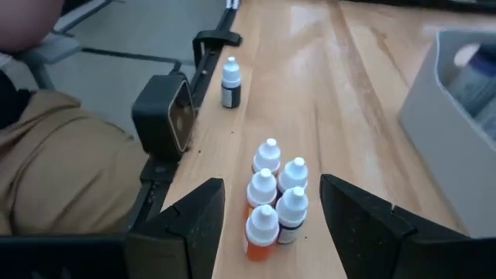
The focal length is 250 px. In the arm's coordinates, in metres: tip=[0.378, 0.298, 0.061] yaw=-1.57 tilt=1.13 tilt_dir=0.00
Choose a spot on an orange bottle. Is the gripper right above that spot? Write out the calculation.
Orange bottle: at (262, 223)
Going straight down, the gripper lands at: (269, 210)
Error right in the picture ≈ -0.003 m
Error up in the picture ≈ -0.005 m
Picture right, in the arm's axes = (cos(yaw), sin(yaw)) = (cos(-1.57), sin(-1.57)) = (0.001, -1.000)
Picture up, in the arm's axes = (-sin(yaw), cos(yaw)) = (1.000, 0.001)
Move = error right × picture right + error up × picture up = -0.003 × (0.001, -1.000) + (-0.005) × (1.000, 0.001) = (-0.005, 0.003) m
New position = tip + move = (0.378, 0.298) + (-0.005, 0.003) = (0.373, 0.301) m
Distance to move = √((-0.005)² + 0.003²) = 0.006 m
Lined up (within 0.02 m)? 0.006 < 0.02, so yes
